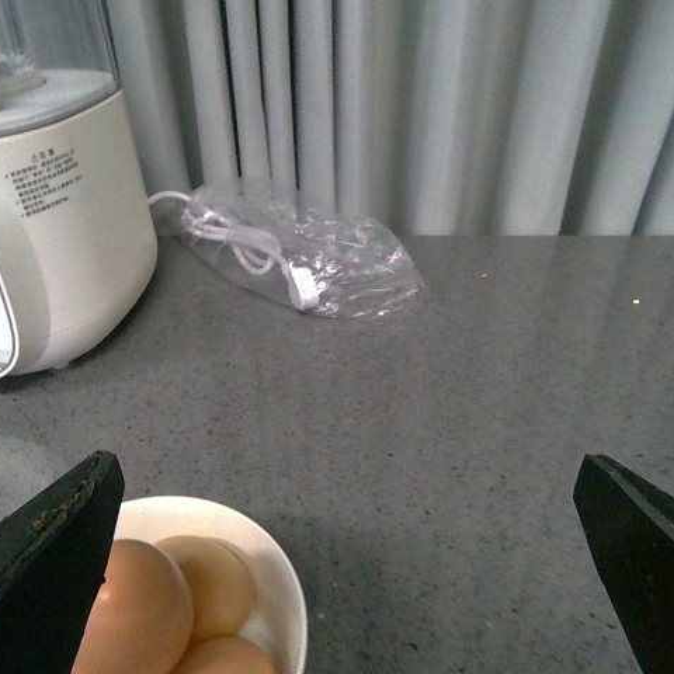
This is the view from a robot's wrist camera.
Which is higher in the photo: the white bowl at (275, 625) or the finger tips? the finger tips
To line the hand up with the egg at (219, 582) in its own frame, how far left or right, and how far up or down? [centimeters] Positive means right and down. (-3.7, 11.5)
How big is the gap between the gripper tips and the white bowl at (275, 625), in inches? 5.5
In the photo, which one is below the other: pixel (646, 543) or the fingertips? pixel (646, 543)
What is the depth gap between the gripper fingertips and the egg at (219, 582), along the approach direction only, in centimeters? 6.2
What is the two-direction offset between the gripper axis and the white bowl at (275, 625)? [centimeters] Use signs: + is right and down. (-1.5, 12.8)
